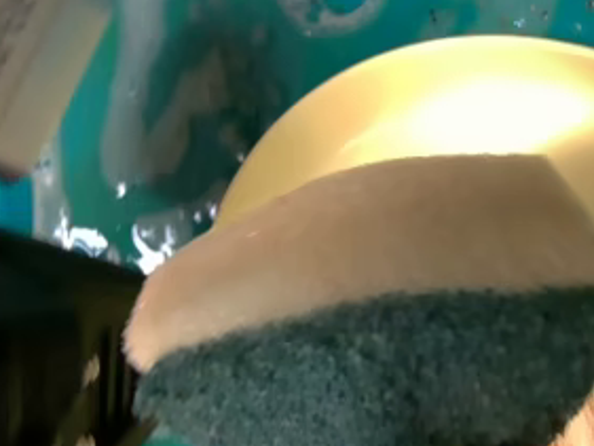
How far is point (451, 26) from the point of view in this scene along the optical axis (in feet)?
0.555

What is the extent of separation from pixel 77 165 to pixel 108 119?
2.8 centimetres

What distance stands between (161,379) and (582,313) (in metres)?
0.048

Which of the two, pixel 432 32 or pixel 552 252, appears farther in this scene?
pixel 432 32

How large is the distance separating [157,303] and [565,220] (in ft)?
0.163

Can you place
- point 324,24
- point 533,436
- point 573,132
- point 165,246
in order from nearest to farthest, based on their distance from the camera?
point 533,436 < point 573,132 < point 324,24 < point 165,246

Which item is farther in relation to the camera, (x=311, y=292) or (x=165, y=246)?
(x=165, y=246)

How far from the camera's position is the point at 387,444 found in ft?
0.231

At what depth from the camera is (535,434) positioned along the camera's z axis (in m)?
0.073

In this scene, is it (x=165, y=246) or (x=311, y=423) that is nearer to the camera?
(x=311, y=423)

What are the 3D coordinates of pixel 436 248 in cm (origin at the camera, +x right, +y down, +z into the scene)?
(1.6, 0.3, 7.5)

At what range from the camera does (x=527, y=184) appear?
8.0 centimetres

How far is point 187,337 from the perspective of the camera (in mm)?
80

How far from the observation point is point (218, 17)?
0.221 m

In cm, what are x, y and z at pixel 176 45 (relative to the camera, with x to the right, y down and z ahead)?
(-3.7, -5.7, 23.5)

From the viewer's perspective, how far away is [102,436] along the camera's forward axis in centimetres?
17.2

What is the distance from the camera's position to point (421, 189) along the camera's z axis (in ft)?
0.264

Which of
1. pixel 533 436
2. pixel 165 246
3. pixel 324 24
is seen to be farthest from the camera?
pixel 165 246

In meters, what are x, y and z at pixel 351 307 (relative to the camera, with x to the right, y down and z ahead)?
(0.006, 0.009, 0.072)

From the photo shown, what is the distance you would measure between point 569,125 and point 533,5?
1.15 inches

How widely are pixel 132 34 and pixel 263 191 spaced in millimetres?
85

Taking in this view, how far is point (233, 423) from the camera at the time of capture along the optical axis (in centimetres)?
7.7

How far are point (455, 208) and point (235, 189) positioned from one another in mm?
134
